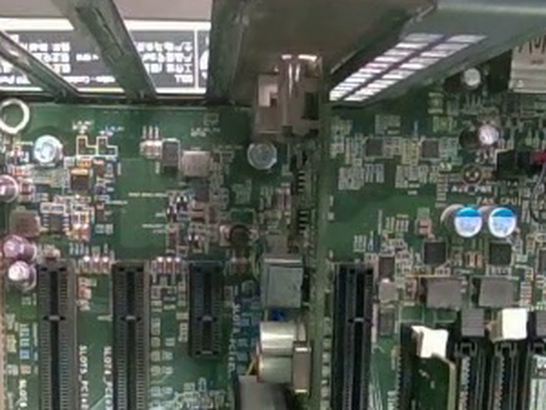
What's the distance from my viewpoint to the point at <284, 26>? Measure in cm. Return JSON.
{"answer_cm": 11}
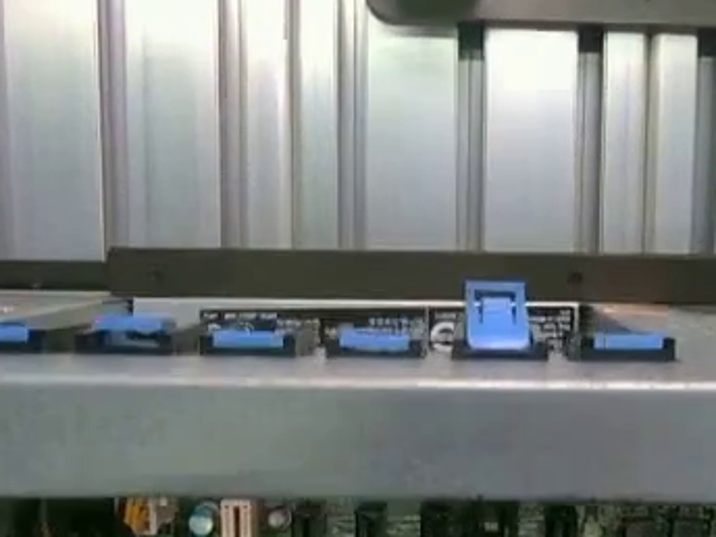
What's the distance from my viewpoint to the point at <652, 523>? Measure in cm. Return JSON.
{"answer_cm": 25}
